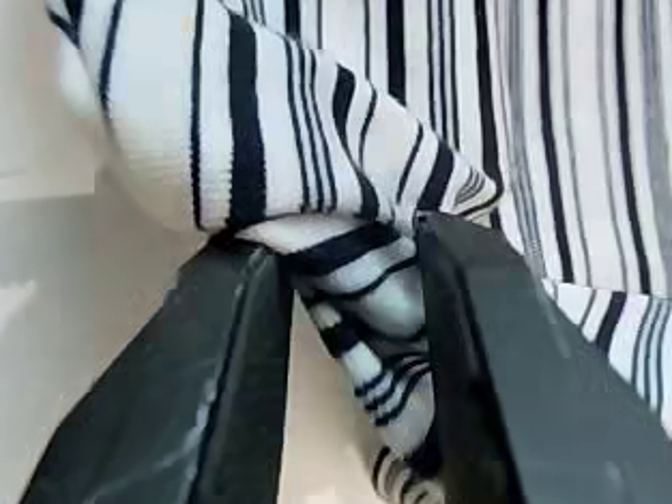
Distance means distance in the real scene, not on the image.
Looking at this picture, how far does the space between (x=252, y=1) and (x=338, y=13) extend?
0.019 metres

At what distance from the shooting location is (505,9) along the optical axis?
0.464 ft

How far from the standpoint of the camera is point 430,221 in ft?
0.291

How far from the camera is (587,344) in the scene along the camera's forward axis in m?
0.065

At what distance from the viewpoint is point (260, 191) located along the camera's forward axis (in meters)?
0.084

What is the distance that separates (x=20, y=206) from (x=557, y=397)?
0.350ft

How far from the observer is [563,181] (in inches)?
5.65

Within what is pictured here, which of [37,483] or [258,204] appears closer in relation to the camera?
[37,483]

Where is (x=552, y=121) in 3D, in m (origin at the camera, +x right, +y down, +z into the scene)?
(0.049, -0.030, 0.144)

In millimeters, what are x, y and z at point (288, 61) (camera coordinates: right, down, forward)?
(-7, -29, 98)

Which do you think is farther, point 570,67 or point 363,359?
point 570,67

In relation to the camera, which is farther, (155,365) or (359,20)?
(359,20)

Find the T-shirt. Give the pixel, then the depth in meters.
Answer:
(325, 217), 0.089 meters

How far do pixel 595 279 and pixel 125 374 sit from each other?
11.0 cm

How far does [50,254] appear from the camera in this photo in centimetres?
12.8

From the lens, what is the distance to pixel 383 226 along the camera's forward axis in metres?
0.093

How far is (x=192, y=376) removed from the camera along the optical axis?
6.6 centimetres
